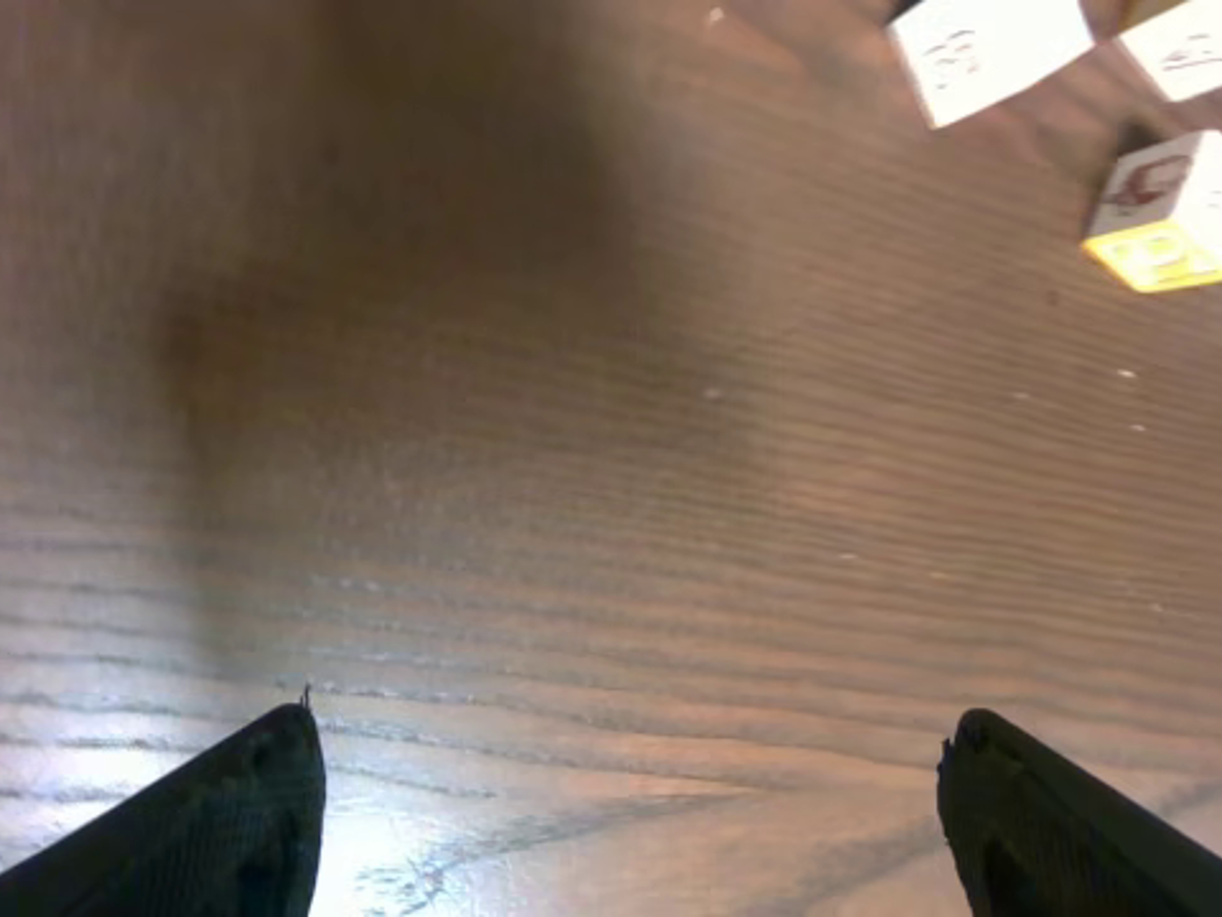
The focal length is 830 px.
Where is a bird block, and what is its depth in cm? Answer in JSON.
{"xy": [1185, 189], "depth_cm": 22.1}
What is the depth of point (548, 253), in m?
0.184
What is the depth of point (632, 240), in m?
0.191
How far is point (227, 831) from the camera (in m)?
0.074
